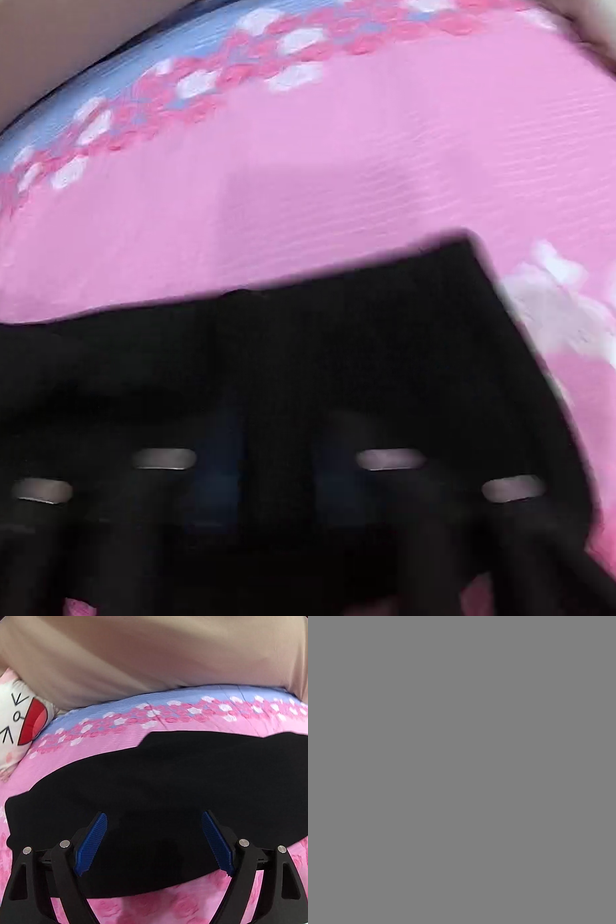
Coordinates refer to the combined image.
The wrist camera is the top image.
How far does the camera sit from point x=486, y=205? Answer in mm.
146 mm
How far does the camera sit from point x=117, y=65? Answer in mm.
343 mm
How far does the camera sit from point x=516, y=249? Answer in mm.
134 mm
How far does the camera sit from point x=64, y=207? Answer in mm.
252 mm
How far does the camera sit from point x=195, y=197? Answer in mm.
203 mm
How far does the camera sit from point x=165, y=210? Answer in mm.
206 mm
